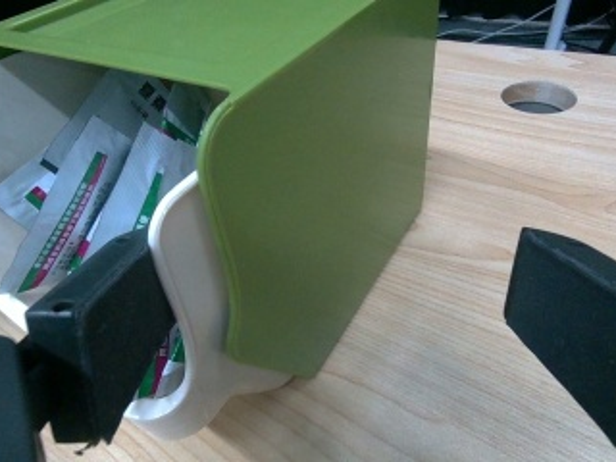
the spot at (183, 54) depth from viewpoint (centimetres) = 11
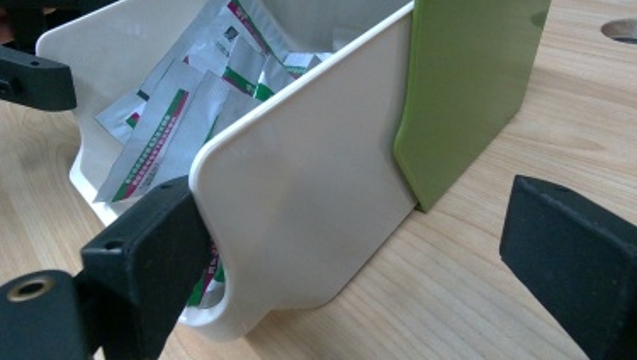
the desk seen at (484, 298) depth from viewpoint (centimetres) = 16
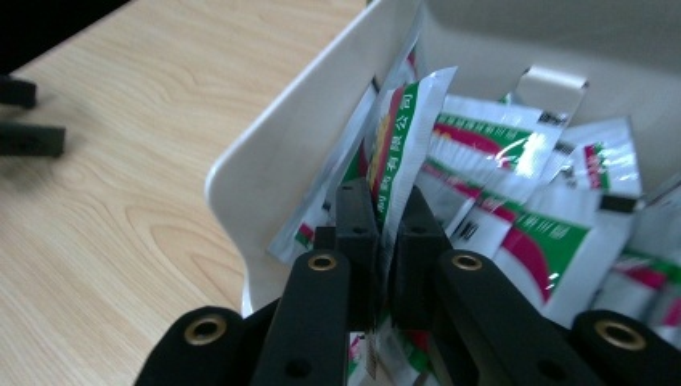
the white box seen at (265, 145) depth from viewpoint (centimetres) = 10
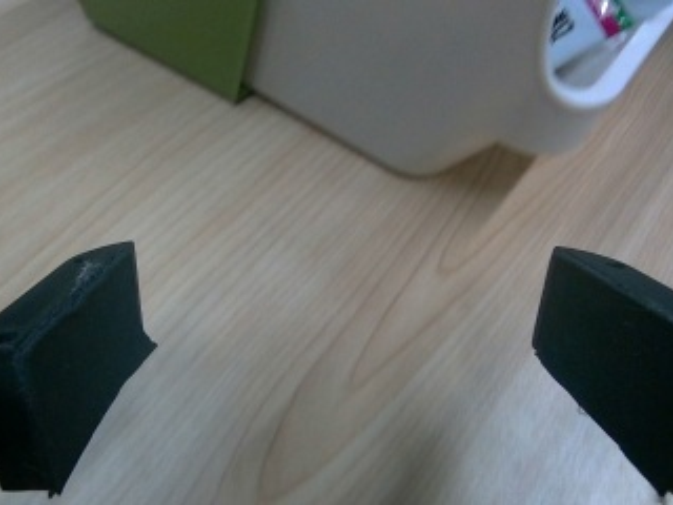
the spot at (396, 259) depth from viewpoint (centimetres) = 16
